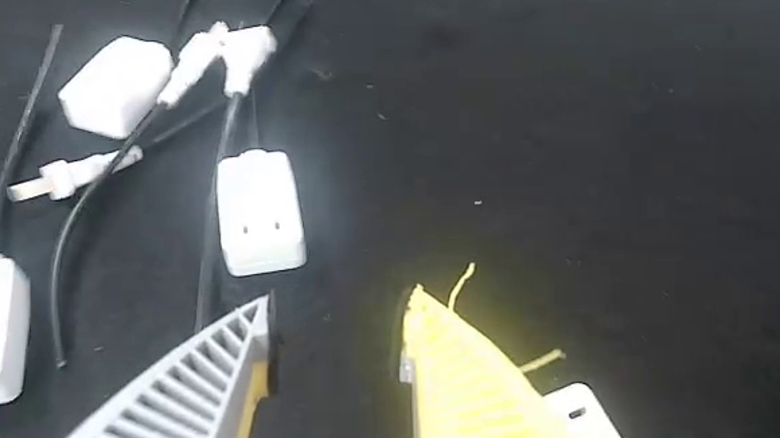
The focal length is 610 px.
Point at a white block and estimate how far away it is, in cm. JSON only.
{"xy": [106, 97], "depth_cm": 26.8}
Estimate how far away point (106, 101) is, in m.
0.268
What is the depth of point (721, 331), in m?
0.237
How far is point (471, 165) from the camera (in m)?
0.287
